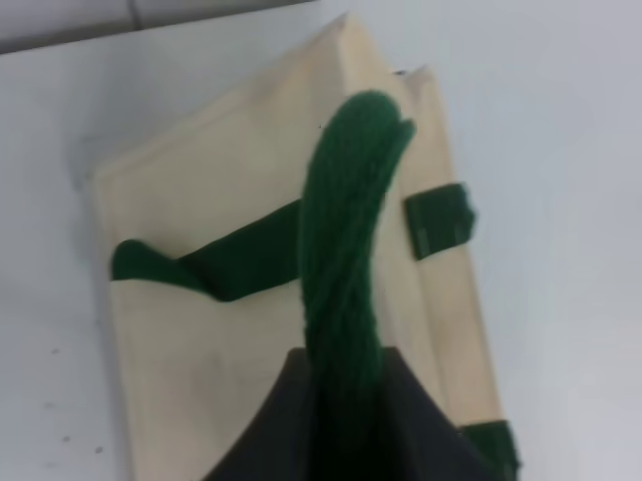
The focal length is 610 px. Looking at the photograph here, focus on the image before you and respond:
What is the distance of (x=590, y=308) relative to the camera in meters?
0.471

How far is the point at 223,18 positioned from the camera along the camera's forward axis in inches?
19.21

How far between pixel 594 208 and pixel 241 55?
0.304 meters

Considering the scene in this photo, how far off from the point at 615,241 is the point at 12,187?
0.458 meters

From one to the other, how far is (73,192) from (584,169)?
0.395 m

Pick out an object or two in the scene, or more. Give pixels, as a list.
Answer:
- dark green strap handle (341, 302)

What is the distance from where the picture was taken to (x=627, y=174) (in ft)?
1.613

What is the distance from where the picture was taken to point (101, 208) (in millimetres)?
449

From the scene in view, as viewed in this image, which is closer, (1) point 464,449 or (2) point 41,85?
(1) point 464,449

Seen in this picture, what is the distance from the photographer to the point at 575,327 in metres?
0.467

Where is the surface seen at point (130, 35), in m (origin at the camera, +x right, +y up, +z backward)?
(-0.153, 0.163, -0.479)

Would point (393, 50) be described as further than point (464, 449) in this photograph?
Yes

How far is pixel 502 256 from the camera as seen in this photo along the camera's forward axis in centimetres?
47.2

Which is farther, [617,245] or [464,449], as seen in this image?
[617,245]

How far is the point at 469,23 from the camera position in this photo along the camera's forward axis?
50.5 cm

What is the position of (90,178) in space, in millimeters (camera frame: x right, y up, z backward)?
(-175, 49, -455)

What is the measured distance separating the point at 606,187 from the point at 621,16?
15.3 centimetres

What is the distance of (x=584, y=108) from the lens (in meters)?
0.499
